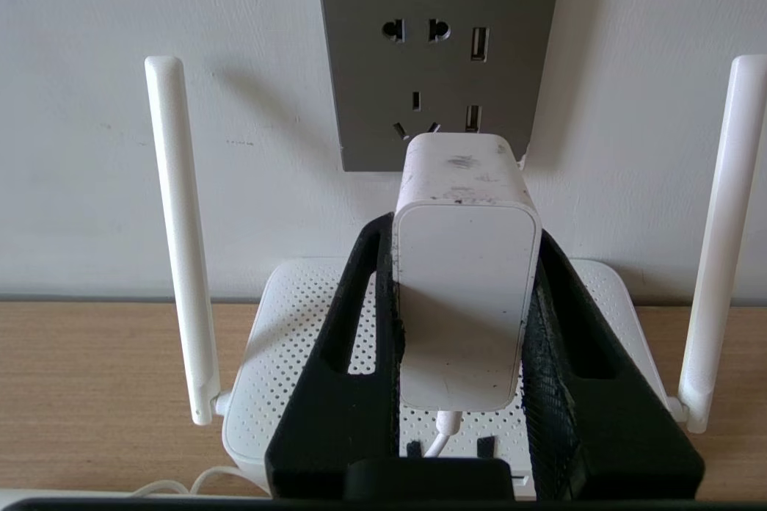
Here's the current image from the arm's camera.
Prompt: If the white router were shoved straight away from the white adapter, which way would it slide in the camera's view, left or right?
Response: left

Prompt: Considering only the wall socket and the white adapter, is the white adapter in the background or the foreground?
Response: the foreground

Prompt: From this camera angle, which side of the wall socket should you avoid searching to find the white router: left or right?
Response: right

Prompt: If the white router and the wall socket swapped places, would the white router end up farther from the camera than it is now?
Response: no

